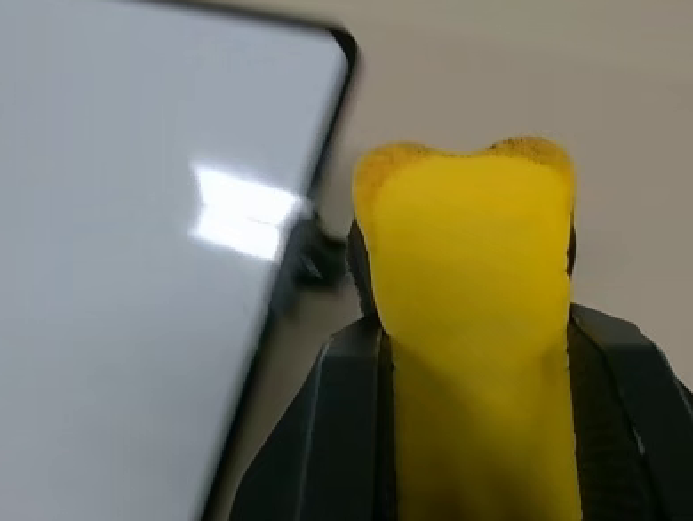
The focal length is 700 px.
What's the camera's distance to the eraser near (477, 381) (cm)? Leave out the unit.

8.7

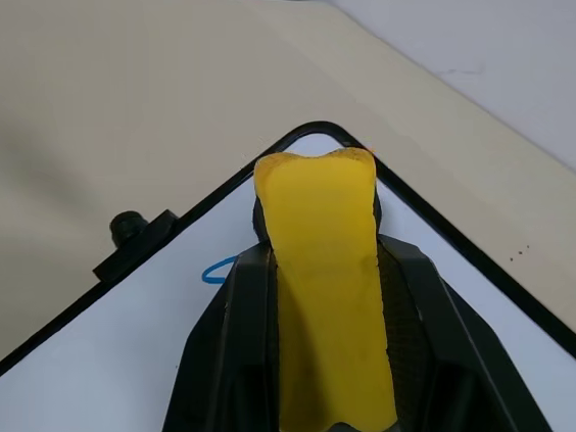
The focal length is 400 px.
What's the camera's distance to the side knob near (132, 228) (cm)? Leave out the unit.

13.7

